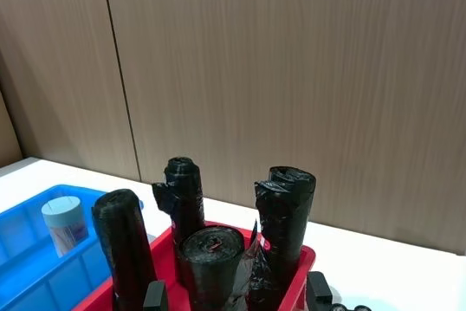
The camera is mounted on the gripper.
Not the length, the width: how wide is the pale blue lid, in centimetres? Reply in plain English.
That'd be about 4.7 cm.
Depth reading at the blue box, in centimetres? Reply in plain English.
Looks like 49.7 cm.
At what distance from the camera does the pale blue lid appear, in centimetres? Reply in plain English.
44.8 cm or so.
